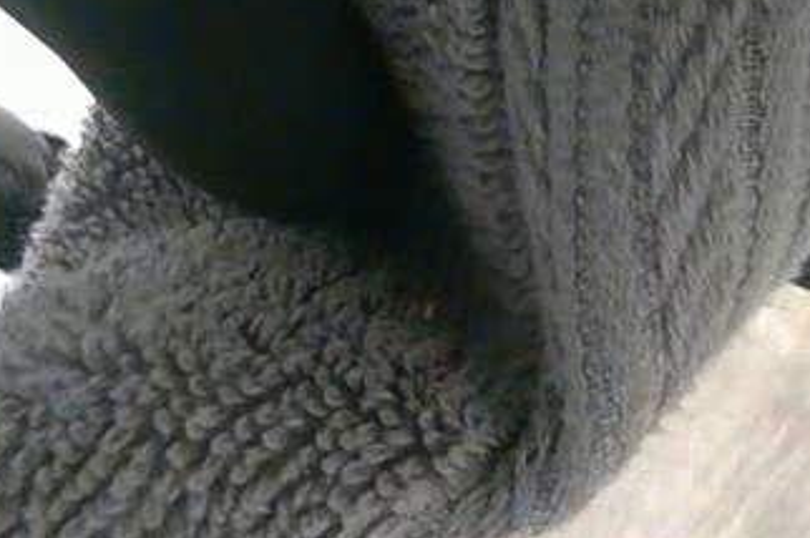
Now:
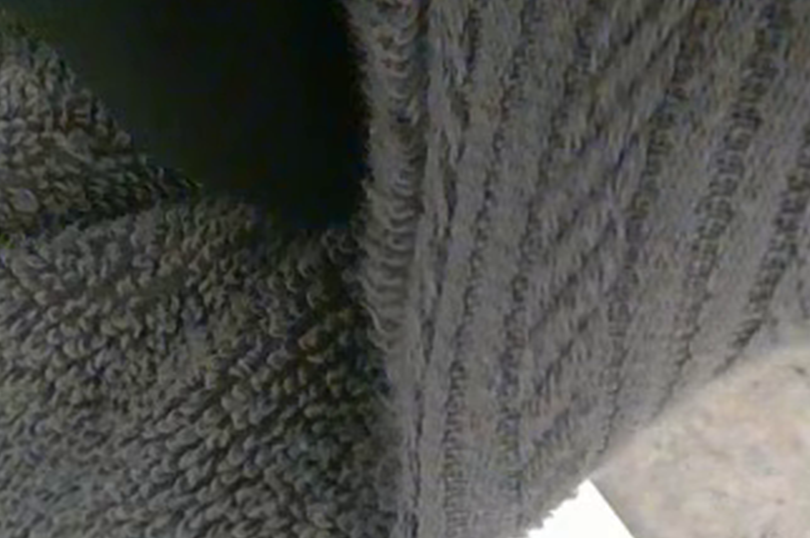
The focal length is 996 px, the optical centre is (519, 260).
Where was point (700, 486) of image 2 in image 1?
out of view
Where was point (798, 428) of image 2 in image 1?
out of view
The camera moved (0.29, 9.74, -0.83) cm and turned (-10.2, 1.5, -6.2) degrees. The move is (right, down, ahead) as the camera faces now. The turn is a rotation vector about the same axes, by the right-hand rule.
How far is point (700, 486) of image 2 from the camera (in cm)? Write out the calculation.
Same point in image 1: out of view, so can't triangulate
Depth ≈ 69.0 cm
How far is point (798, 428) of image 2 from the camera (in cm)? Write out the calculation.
Same point in image 1: out of view, so can't triangulate
Depth ≈ 66.2 cm
